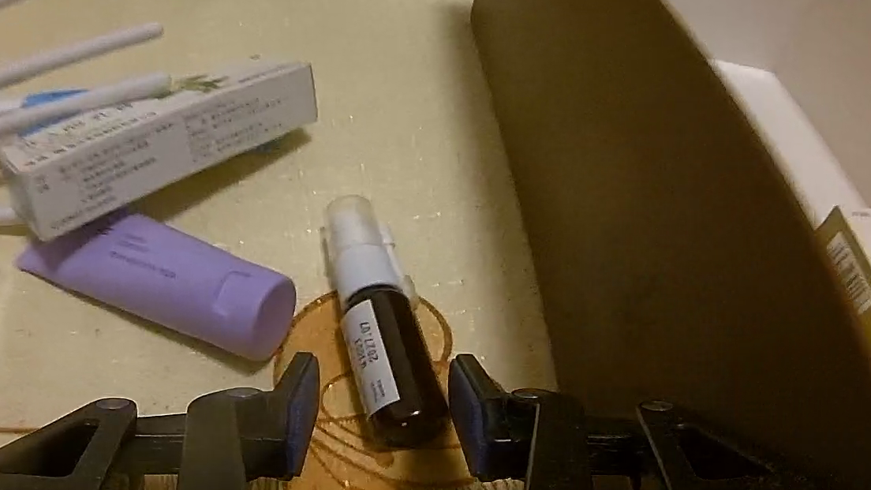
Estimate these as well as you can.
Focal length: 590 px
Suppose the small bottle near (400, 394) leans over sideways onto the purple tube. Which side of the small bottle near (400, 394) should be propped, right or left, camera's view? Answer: left
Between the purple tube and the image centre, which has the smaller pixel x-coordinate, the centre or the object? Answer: the object
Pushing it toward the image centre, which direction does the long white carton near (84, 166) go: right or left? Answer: right
